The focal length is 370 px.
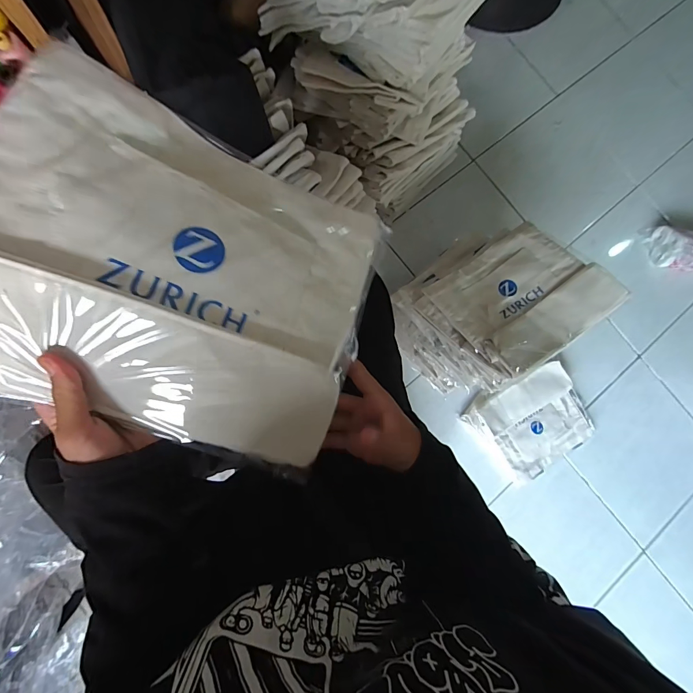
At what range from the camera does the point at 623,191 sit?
1.216 meters

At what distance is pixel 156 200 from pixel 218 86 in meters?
0.510

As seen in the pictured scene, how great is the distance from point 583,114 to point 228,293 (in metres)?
1.498

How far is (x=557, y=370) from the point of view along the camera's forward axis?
3.405ft

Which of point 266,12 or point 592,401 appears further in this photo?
point 592,401

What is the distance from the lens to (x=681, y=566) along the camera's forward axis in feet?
3.484

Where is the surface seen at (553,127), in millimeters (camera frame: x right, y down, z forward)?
(691, -731, 1231)

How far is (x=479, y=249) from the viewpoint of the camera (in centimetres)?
81.6

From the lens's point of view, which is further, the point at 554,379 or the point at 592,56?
the point at 592,56

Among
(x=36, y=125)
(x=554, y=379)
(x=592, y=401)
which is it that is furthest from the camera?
(x=592, y=401)

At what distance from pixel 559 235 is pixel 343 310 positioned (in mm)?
1148

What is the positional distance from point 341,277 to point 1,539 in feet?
2.083

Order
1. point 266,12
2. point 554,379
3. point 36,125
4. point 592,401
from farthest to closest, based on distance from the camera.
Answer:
point 592,401, point 554,379, point 266,12, point 36,125

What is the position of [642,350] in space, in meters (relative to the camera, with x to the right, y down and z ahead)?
(0.904, 0.013, 1.127)

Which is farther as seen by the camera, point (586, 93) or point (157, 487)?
point (586, 93)

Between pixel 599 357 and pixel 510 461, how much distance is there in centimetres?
48.3

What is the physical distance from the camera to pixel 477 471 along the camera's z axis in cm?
102.1

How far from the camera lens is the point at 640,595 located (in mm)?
1052

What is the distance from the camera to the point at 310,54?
2.360 feet

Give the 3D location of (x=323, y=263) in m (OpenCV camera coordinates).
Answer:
(-0.021, -0.073, 0.325)

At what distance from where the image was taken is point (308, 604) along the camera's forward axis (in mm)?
311

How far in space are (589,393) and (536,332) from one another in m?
0.677

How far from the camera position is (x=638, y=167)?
4.015ft
